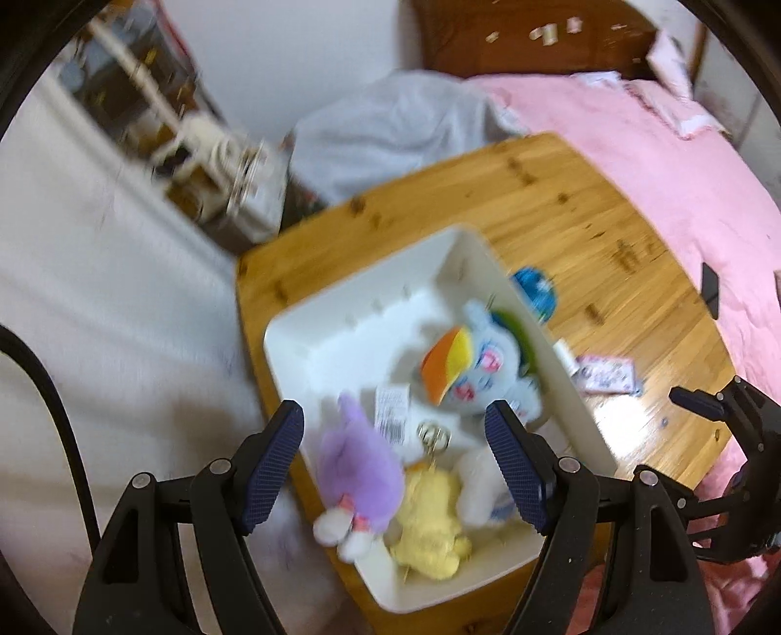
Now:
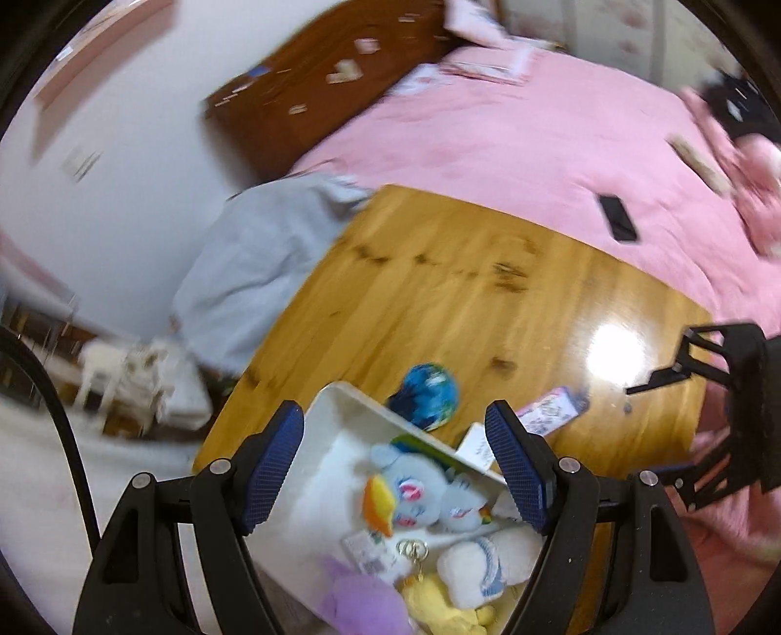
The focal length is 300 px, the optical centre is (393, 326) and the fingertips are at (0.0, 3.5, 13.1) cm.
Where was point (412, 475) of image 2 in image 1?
[500, 344]
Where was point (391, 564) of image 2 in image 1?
[406, 441]
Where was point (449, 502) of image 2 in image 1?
[514, 393]
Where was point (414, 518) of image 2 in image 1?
[474, 392]
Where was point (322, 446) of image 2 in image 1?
[404, 290]
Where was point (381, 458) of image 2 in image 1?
[475, 317]
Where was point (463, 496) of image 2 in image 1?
[528, 395]
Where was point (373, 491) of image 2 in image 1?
[453, 342]
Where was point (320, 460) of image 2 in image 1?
[394, 302]
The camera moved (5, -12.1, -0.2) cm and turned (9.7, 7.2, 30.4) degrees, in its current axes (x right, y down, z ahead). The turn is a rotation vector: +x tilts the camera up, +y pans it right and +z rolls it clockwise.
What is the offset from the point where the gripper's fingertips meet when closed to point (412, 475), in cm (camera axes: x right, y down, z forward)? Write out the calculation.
In image 1: (500, 344)
Lens distortion: too large to triangulate
Depth by eye ≈ 26.3 cm
Right of the camera ≈ 1.8 cm
Down from the camera ≈ 14.3 cm
Offset = (right, down, depth) - fingertips = (1.8, 14.3, 26.3) - (0.0, 3.5, 13.1) = (1.8, 10.8, 13.2) cm
If I closed now, would that point be between the fingertips? no
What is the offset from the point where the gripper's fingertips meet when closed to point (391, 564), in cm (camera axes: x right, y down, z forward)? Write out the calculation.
In image 1: (406, 441)
Lens distortion: too large to triangulate
Depth by eye ≈ 24.4 cm
Right of the camera ≈ -0.3 cm
Down from the camera ≈ 25.2 cm
Offset = (right, down, depth) - fingertips = (-0.3, 25.2, 24.4) - (0.0, 3.5, 13.1) = (-0.3, 21.7, 11.3) cm
If I closed now, would that point be between the fingertips? no
